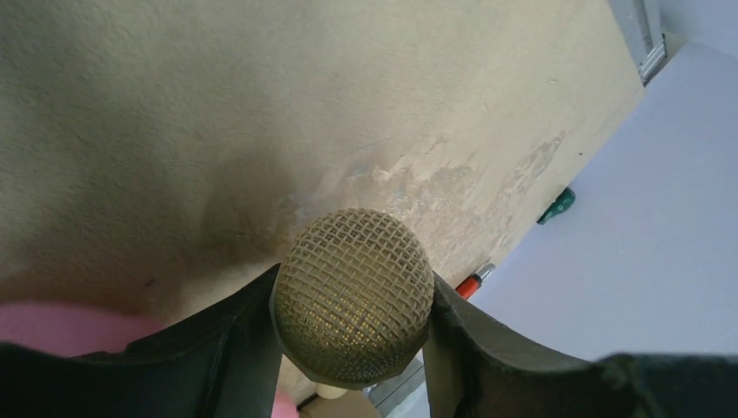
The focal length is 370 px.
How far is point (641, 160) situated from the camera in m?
0.457

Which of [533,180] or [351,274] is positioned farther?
[533,180]

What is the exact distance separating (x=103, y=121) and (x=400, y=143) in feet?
0.340

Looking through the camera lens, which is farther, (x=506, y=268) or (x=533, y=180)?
(x=506, y=268)

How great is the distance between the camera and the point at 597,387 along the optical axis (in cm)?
3.9

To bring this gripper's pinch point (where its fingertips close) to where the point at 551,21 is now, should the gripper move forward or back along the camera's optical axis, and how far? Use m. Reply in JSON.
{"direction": "forward", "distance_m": 0.020}

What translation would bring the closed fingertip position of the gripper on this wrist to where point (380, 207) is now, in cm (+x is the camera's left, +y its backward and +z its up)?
(-1.1, -3.2, 2.6)

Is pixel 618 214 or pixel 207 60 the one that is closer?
pixel 207 60

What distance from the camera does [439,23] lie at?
12.2 cm

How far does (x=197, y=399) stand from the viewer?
6.7 cm

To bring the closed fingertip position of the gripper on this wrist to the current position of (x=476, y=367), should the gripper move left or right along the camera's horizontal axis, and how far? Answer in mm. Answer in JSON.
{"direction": "right", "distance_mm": 27}

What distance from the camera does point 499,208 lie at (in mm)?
329

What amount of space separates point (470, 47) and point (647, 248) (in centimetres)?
45.3

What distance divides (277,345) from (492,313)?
532 millimetres

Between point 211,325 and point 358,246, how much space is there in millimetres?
47

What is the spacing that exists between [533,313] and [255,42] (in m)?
0.569

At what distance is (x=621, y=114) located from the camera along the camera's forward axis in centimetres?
40.1

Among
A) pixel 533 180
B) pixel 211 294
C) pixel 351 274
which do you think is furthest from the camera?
pixel 533 180

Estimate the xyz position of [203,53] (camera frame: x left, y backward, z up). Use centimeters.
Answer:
(3.7, -8.0, 3.4)

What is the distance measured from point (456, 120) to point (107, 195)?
0.451ft

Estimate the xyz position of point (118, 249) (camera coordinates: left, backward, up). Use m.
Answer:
(0.068, -0.099, -0.010)

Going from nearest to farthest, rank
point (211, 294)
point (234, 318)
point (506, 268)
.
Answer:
1. point (234, 318)
2. point (211, 294)
3. point (506, 268)

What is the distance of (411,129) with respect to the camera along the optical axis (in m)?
0.152

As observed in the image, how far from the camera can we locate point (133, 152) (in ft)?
0.277

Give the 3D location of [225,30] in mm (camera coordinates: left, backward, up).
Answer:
(32, -80, 39)

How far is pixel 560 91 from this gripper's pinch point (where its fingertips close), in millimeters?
183

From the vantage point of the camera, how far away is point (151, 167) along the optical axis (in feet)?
0.295
